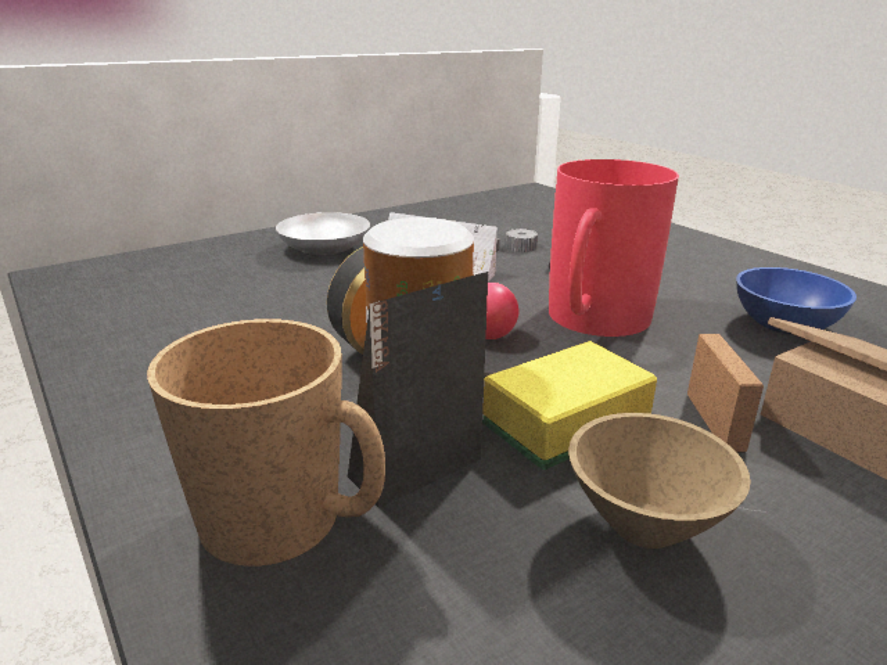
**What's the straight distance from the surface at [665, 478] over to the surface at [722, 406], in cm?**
~7.8 centimetres

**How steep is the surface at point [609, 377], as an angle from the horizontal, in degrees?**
~0 degrees

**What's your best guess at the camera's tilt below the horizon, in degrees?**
~26 degrees

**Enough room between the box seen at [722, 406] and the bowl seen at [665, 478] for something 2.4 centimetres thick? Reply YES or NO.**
YES

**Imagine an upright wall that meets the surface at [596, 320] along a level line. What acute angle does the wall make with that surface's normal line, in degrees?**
~87 degrees

